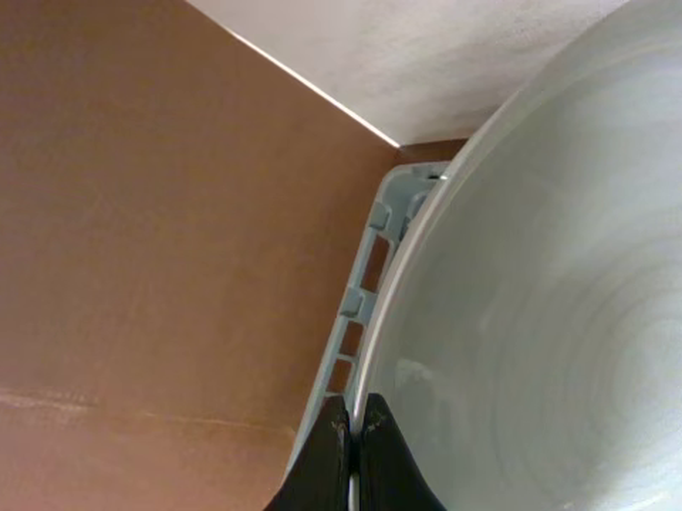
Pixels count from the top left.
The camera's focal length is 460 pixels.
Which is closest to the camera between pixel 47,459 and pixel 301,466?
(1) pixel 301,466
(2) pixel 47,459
1
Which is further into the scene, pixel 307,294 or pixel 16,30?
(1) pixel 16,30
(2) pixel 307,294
2
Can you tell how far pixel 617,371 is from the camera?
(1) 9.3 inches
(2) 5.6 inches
2
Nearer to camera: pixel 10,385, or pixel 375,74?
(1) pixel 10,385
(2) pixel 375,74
1
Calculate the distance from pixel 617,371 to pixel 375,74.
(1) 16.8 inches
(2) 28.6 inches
1
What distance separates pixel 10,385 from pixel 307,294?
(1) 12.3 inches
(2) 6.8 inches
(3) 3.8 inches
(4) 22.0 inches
1
